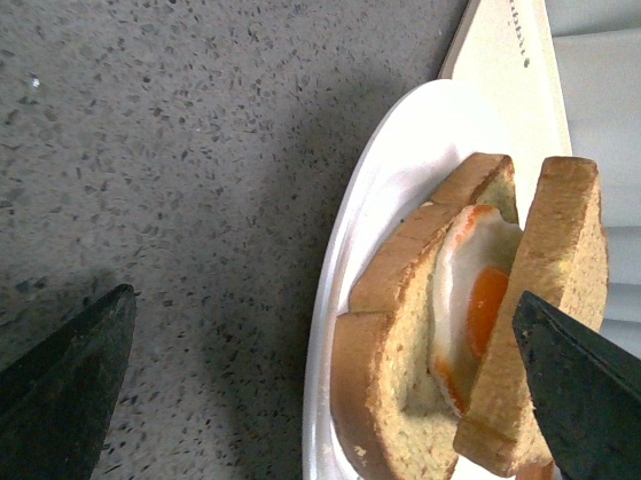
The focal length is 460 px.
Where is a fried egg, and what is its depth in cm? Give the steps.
Location: (475, 260)
Edges: (436, 380), (493, 207)
Apparent size = √((493 − 436)² + (380 − 207)²) = 182 px
Real size ≈ 7.7 cm
Depth = focal length × real size / apparent size = 460 × 7.7 / 182 = 19.5 cm
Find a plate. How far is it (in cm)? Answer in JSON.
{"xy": [442, 123], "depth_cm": 18.5}
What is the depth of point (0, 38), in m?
0.089
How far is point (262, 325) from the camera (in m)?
0.145
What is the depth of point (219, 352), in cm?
13.2
